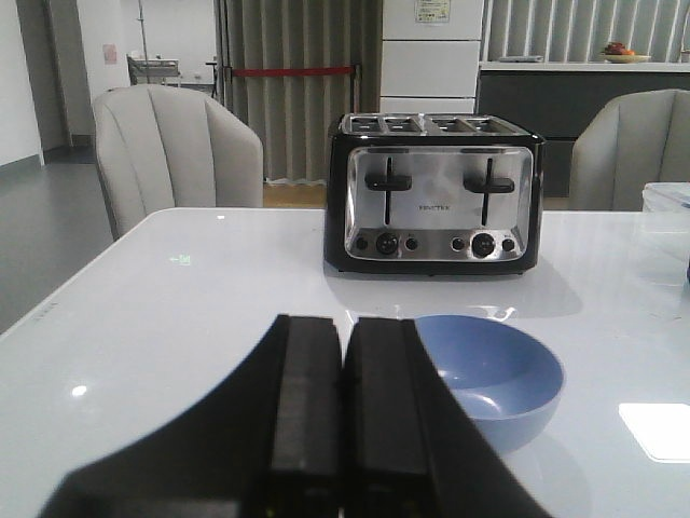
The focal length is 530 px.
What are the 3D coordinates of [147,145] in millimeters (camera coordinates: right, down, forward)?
(-558, -252, 1492)

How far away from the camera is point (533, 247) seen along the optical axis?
64.5 cm

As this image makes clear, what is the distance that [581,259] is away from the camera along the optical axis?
724 mm

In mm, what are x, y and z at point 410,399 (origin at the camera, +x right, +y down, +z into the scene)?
(10, 26, 85)

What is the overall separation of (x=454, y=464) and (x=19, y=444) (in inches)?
16.10

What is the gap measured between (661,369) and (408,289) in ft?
0.86

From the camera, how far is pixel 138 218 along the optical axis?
143.5cm

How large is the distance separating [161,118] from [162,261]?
3.111ft

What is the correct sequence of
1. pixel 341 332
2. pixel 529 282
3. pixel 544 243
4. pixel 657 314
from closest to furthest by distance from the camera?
pixel 341 332, pixel 657 314, pixel 529 282, pixel 544 243

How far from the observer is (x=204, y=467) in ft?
0.21

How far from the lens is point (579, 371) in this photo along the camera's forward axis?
1.540ft

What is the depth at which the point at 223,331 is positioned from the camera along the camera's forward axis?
52.9cm

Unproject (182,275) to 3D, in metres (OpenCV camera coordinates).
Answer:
(-0.202, 0.050, 0.657)

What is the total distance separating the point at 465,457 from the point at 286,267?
2.032 feet

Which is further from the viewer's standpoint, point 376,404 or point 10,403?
point 10,403

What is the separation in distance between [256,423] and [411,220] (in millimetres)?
562

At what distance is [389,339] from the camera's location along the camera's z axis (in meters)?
0.10

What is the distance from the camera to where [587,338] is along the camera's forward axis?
0.52 meters

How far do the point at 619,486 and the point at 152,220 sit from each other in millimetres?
740

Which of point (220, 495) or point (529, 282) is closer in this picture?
point (220, 495)

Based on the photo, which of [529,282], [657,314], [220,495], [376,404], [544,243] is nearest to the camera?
[220,495]

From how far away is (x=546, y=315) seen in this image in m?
0.57

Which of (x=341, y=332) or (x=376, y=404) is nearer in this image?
(x=376, y=404)
